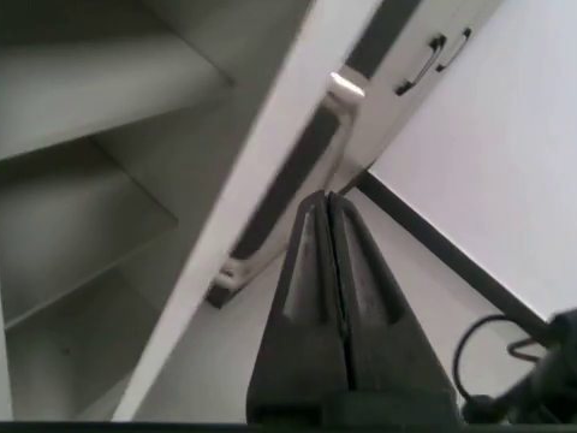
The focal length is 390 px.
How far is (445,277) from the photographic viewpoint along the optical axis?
3.755 feet

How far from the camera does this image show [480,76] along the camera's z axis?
36.36 inches

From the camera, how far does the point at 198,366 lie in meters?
0.766

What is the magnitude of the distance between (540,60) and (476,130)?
0.199m

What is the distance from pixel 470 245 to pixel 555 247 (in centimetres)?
21.2

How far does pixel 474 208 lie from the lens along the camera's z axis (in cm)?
108.3

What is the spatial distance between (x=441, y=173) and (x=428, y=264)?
10.58 inches

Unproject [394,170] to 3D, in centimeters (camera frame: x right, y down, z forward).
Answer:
(30.7, -13.5, 113.4)

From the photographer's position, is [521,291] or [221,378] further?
[521,291]

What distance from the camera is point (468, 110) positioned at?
971 mm

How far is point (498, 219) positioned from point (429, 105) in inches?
14.53

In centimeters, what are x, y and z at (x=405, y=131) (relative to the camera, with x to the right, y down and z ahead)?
(31.9, -23.2, 106.8)

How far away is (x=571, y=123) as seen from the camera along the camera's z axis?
2.912ft

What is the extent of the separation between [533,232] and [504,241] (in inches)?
2.98

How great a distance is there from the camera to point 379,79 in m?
0.524

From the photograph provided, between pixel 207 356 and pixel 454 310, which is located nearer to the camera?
pixel 207 356

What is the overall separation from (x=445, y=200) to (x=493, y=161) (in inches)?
6.52

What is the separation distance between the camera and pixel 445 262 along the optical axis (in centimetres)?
118.5

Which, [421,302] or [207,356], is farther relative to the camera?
[421,302]

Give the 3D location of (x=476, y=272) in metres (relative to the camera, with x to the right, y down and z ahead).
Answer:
(0.555, 0.165, 1.146)

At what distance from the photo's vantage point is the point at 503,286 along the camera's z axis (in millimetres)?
1132
